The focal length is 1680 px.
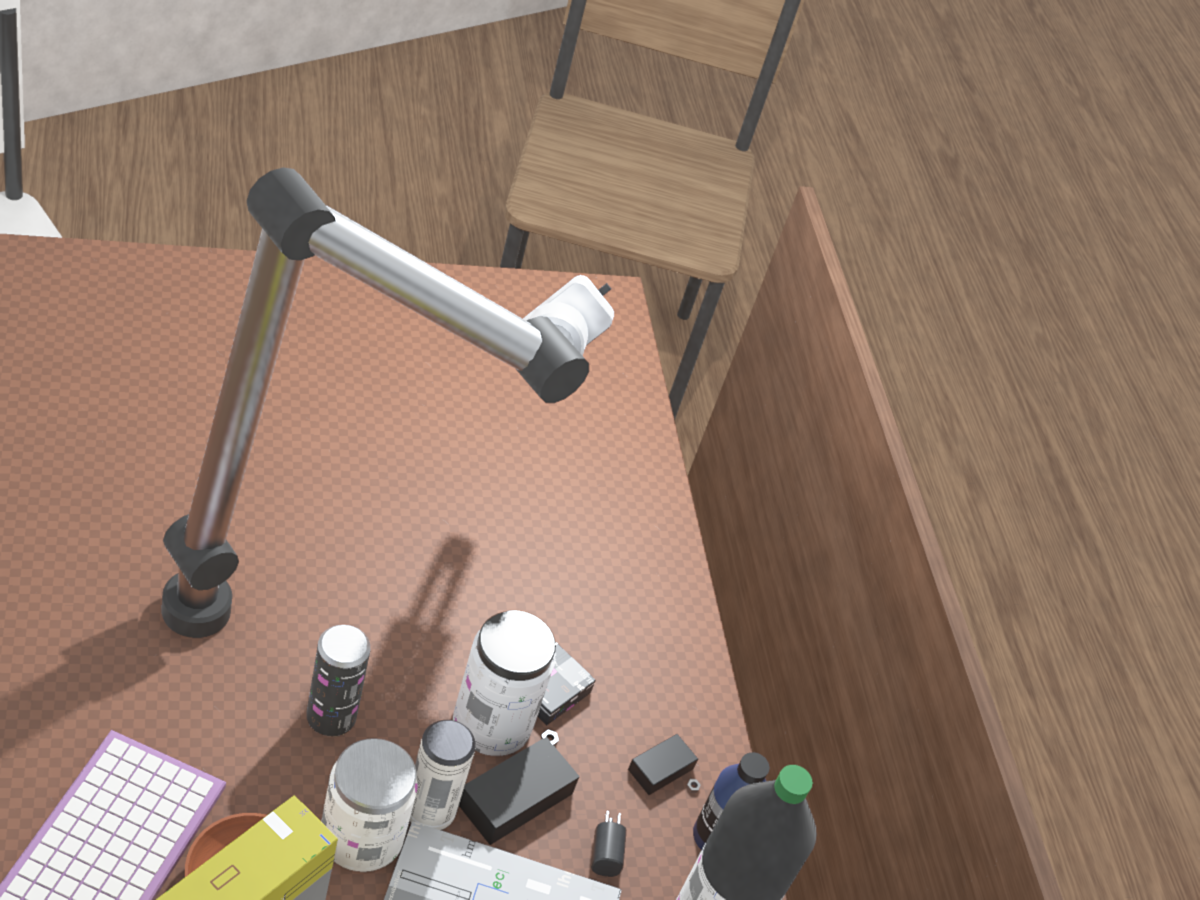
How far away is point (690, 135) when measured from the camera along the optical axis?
3315mm

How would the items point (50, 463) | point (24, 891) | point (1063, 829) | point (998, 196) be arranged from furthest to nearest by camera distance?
1. point (998, 196)
2. point (1063, 829)
3. point (50, 463)
4. point (24, 891)

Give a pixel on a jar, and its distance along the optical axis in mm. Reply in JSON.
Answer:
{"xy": [370, 803], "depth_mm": 1593}

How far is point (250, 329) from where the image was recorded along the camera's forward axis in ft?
5.077

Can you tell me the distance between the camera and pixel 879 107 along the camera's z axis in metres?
4.383

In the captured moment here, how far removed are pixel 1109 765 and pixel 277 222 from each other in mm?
2159

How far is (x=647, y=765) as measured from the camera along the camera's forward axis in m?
1.810

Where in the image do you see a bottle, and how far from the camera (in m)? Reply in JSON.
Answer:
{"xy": [756, 842], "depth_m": 1.509}

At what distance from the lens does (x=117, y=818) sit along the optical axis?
1.640m

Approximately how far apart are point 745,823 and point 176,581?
692 millimetres

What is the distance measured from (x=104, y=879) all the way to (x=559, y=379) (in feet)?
2.105

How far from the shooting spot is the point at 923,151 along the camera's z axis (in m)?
4.290

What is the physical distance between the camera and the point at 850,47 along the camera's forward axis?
4.552 m

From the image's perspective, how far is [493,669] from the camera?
169.9 centimetres

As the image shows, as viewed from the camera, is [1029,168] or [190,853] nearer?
[190,853]

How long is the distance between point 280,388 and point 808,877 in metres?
0.926

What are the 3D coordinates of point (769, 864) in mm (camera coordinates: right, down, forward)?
(152, 372, 1512)

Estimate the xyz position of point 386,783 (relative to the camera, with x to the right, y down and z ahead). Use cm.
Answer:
(-20.4, 31.9, 161.1)

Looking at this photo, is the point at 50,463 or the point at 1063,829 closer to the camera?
the point at 50,463
